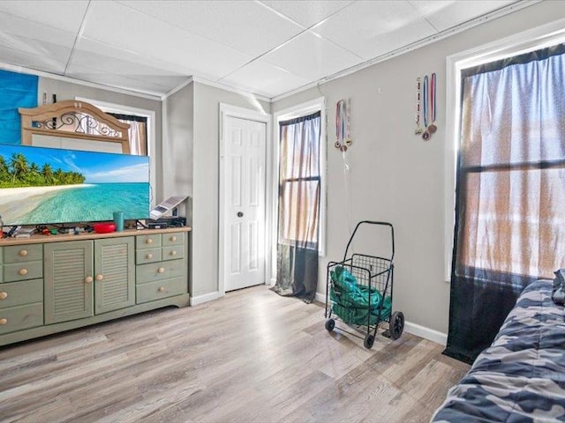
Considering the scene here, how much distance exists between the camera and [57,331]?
2717mm

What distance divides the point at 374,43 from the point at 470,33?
2.33 ft

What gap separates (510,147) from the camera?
219 cm

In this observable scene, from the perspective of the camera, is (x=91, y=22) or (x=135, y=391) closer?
(x=135, y=391)

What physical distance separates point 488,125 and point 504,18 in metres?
0.75

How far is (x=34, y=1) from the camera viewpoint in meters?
2.11

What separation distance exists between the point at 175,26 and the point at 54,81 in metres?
1.81

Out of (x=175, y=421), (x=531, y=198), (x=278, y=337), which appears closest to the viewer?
(x=175, y=421)

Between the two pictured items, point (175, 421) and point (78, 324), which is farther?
point (78, 324)

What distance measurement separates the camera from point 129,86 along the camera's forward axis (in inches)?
145

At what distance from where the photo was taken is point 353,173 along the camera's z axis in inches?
126

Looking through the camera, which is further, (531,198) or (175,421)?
(531,198)

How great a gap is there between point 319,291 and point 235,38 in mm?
2739

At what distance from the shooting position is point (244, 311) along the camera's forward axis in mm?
3312

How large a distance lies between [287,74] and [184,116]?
4.25 feet

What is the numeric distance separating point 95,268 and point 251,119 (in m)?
2.45

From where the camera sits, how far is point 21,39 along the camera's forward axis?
8.48 ft

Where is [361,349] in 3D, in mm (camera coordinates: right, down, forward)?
(633, 1106, 2482)

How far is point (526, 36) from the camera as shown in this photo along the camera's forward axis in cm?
211

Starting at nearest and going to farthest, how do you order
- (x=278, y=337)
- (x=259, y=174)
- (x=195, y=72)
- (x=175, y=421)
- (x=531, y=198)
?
(x=175, y=421) < (x=531, y=198) < (x=278, y=337) < (x=195, y=72) < (x=259, y=174)

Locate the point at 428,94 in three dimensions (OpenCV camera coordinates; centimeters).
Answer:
(123, -99, 262)

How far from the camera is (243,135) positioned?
3967mm

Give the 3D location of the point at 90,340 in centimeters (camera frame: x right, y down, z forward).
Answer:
(-165, 111, 266)
